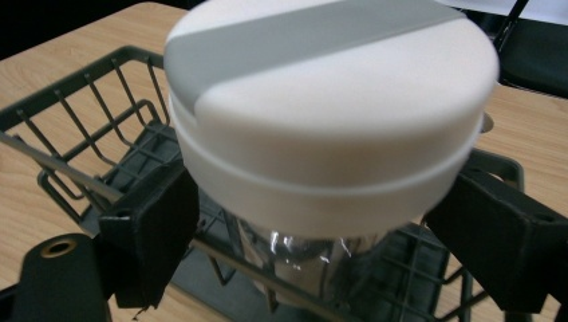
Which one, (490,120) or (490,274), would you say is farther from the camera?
(490,120)

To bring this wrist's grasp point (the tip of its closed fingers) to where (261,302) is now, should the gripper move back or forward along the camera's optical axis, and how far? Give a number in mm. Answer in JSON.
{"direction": "forward", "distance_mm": 52}

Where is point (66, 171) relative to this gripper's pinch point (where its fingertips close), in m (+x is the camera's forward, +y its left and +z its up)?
(0.009, 0.100, 0.002)

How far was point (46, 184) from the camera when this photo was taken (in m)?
0.173

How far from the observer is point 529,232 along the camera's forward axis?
0.060 metres

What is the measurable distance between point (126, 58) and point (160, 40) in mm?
260

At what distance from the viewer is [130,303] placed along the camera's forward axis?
0.066 meters

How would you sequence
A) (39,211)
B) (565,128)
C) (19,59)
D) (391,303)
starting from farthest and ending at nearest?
(19,59) → (565,128) → (39,211) → (391,303)

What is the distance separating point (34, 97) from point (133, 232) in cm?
14.4

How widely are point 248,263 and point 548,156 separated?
0.306 meters

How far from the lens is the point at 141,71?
360mm

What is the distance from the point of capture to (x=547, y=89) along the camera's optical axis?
642mm

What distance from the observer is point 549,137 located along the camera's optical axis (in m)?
0.282

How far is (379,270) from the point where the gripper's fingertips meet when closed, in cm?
8.6

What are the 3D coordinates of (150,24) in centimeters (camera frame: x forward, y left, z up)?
(45.8, 21.0, 21.5)

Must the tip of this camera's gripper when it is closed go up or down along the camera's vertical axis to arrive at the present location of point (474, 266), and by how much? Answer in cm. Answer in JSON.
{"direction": "down", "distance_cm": 2.1}

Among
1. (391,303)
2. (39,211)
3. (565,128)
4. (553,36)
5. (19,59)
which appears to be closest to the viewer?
(391,303)

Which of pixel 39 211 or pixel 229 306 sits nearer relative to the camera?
pixel 229 306

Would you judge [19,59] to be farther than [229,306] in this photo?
Yes

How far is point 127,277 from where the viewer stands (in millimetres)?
64

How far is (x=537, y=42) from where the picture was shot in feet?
2.495

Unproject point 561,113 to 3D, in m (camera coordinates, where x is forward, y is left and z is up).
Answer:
(0.307, -0.295, 0.050)

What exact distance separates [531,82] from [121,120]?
0.824 meters

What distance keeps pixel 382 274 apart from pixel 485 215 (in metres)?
0.102

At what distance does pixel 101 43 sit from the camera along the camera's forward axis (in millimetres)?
414

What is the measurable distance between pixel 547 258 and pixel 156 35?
1.606 feet

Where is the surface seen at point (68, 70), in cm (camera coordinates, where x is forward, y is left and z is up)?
(36.6, 27.2, 11.4)
